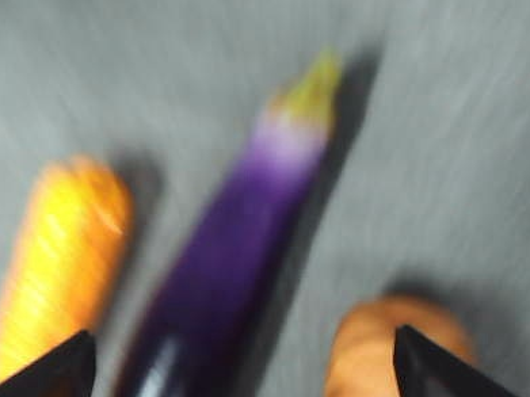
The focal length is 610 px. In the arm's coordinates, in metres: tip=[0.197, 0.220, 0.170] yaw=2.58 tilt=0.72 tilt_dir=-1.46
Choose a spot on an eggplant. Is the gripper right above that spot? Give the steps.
Eggplant: pixel (201, 317)
Where the gripper would land: (384, 331)
Error right in the image: about -0.073 m
Error up in the image: about 0.002 m
Image right, in the arm's axes = (cos(yaw), sin(yaw)) = (cos(2.58), sin(2.58)) = (-0.846, 0.533)
Image up, in the arm's axes = (-sin(yaw), cos(yaw)) = (-0.533, -0.846)
Move = error right * image right + error up * image up = -0.073 * (-0.846, 0.533) + 0.002 * (-0.533, -0.846) = (0.061, -0.041) m
Goal = tip + move = (0.197, 0.220) + (0.061, -0.041) = (0.258, 0.179) m
Distance to move = sqrt(0.061^2 + (-0.041)^2) = 0.073 m
Lined up (within 0.02 m)? 0.073 >= 0.02, so no
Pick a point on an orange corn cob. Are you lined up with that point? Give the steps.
Orange corn cob: pixel (72, 240)
Where the gripper would land: (384, 331)
Error right in the image: about -0.145 m
Error up in the image: about 0.037 m
Image right, in the arm's axes = (cos(yaw), sin(yaw)) = (cos(2.58), sin(2.58)) = (-0.846, 0.533)
Image up, in the arm's axes = (-sin(yaw), cos(yaw)) = (-0.533, -0.846)
Move = error right * image right + error up * image up = -0.145 * (-0.846, 0.533) + 0.037 * (-0.533, -0.846) = (0.103, -0.109) m
Goal = tip + move = (0.197, 0.220) + (0.103, -0.109) = (0.300, 0.111) m
Distance to move = sqrt(0.103^2 + (-0.109)^2) = 0.150 m
Lined up (within 0.02 m)? 0.150 >= 0.02, so no
